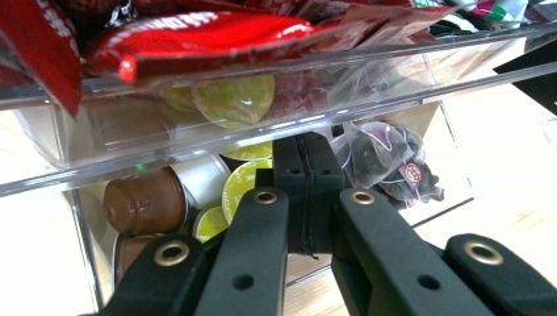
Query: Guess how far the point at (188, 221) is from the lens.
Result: Somewhere near 7.2 inches.
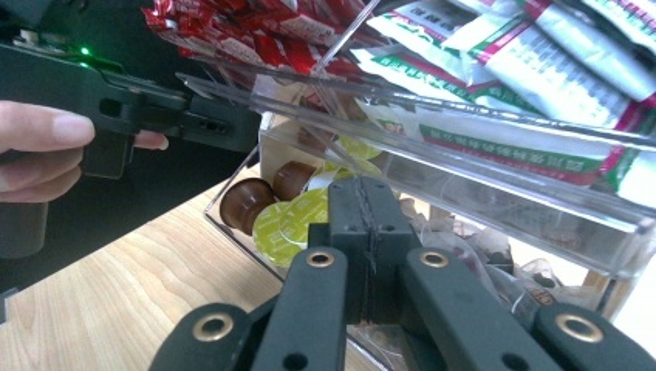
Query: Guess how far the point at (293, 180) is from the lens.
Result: Somewhere near 11.7 inches.
